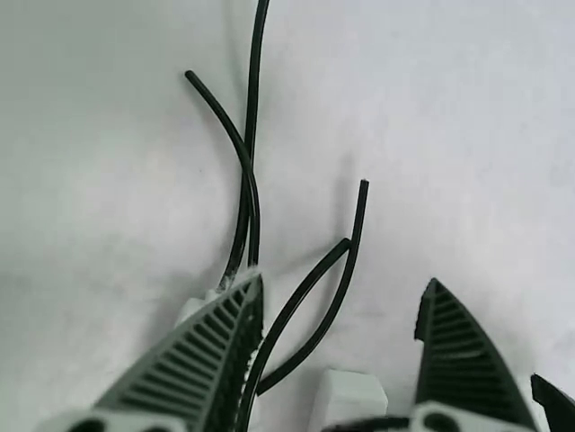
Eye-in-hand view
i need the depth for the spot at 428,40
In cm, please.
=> 18.9 cm
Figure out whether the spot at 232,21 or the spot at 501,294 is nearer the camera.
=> the spot at 232,21
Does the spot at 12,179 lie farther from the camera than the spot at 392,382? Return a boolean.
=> false
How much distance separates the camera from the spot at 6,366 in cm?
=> 18.4 cm
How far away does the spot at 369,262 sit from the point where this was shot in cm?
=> 19.8 cm
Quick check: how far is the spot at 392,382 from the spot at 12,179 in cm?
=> 20.2 cm
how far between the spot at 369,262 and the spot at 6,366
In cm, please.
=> 17.4 cm
